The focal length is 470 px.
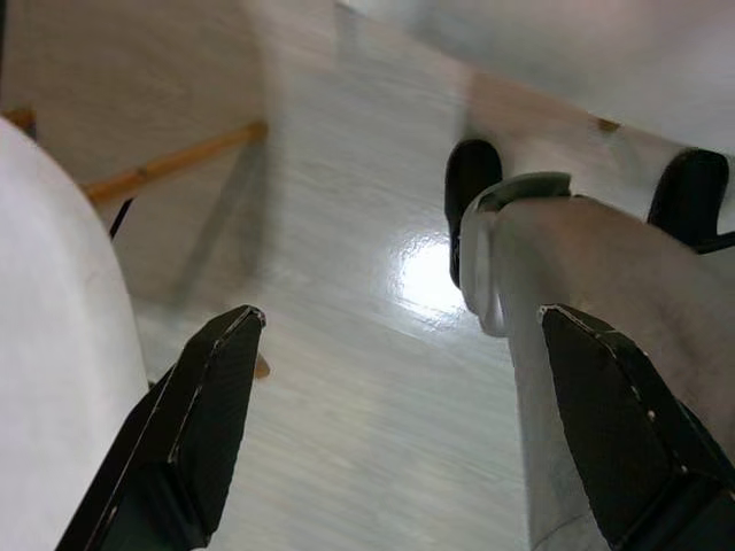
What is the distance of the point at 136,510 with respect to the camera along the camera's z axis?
0.211 feet

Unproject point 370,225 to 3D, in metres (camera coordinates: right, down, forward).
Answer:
(-0.001, -0.064, 0.637)

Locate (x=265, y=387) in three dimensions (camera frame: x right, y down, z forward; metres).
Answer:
(-0.163, 0.179, 0.729)

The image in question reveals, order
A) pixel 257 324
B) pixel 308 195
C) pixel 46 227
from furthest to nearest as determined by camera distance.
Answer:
1. pixel 308 195
2. pixel 46 227
3. pixel 257 324

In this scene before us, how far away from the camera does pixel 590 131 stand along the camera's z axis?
1.872 feet

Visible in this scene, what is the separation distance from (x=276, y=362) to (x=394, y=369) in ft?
0.590

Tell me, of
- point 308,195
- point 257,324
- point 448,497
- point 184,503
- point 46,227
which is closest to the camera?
point 184,503

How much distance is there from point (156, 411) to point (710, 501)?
8.2 centimetres

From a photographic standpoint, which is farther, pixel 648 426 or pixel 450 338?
pixel 450 338

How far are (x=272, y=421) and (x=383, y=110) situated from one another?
0.503 meters

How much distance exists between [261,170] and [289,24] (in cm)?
18.6

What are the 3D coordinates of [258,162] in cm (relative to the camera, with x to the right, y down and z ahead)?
(-15.2, -15.0, 63.7)

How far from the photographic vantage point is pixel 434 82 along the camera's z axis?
58.2 cm

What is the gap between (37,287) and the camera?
0.895 feet

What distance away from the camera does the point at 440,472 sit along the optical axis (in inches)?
29.09

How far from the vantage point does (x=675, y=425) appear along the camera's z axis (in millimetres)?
71

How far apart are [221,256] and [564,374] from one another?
0.634 m

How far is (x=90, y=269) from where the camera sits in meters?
0.282

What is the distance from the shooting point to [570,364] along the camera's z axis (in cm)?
9.9

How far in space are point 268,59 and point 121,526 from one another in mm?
629

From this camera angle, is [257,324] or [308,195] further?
[308,195]

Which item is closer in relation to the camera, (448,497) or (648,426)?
(648,426)

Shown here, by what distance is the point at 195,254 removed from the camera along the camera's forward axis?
68.6 centimetres
